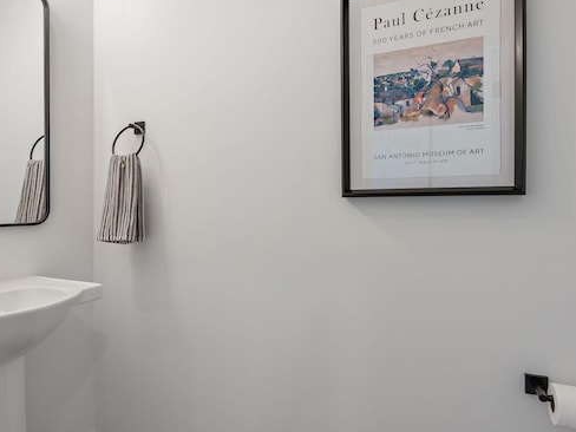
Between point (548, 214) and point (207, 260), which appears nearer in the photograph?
point (548, 214)

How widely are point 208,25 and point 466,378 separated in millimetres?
1523

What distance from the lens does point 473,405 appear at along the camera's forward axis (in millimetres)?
1114

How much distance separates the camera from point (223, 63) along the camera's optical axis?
1478 mm

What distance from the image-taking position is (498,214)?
3.55ft

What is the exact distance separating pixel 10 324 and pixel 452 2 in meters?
1.52

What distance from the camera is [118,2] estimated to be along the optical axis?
5.62ft

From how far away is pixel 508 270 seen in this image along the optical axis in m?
1.07

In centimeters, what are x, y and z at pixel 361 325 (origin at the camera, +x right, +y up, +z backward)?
(24, -36, -126)

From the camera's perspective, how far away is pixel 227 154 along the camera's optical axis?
58.0 inches

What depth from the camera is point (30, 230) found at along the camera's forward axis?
5.07 ft

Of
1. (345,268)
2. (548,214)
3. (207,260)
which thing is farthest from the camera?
(207,260)

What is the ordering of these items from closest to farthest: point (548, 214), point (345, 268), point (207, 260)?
point (548, 214) → point (345, 268) → point (207, 260)

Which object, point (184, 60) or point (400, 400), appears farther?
point (184, 60)

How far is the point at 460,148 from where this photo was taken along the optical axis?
109 cm

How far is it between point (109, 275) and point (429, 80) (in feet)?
5.02

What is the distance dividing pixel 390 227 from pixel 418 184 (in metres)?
0.16

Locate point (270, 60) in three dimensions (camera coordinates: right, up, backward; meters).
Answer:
(-0.06, 0.55, -1.39)

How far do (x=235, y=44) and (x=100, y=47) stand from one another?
28.6 inches

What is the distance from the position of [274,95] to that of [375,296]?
78 centimetres

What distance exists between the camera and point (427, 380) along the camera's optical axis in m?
1.17

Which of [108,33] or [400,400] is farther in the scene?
[108,33]

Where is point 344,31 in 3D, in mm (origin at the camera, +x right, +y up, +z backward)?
(177, 583, -1229)
